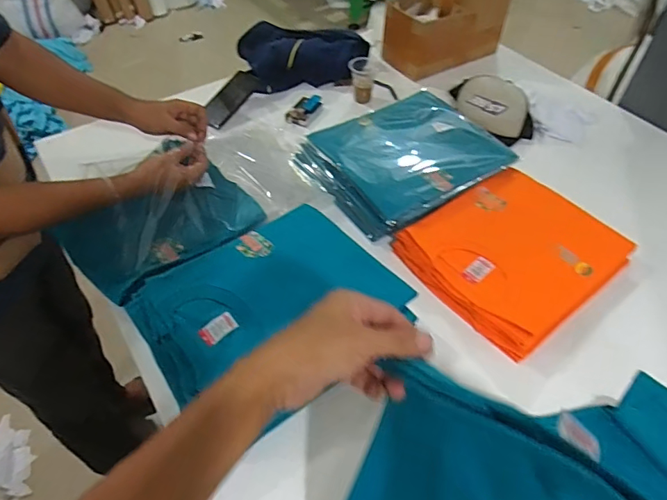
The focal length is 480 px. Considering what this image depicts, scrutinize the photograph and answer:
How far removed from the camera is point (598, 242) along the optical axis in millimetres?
861

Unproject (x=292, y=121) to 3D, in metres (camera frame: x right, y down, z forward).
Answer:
(-0.095, -0.303, 1.127)

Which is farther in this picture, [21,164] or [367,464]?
[21,164]

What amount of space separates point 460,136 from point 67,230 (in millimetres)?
752

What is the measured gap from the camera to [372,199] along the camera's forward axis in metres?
0.889

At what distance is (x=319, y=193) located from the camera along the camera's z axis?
96.2 centimetres

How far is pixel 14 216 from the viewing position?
0.710m

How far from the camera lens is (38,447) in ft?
5.080

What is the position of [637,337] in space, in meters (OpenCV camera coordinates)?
(0.487, 0.140, 0.769)

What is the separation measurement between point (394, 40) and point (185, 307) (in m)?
0.873

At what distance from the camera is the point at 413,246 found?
84.0 cm

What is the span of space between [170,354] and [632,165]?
1002 mm

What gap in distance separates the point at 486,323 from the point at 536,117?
2.023 ft

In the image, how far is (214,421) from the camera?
1.073 ft

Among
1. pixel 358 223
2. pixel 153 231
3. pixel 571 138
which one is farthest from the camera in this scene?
pixel 571 138

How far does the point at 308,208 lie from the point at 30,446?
1.357 metres

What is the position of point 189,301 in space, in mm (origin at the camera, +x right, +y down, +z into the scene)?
(-214, 77, 714)

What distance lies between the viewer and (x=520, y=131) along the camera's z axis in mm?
1076

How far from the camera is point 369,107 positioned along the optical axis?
1199mm

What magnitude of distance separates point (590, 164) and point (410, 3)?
2.095 feet

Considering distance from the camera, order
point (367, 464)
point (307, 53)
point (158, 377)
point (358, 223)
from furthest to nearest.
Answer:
point (307, 53) > point (358, 223) > point (158, 377) > point (367, 464)

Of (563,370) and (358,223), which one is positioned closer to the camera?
(563,370)

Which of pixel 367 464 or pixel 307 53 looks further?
pixel 307 53
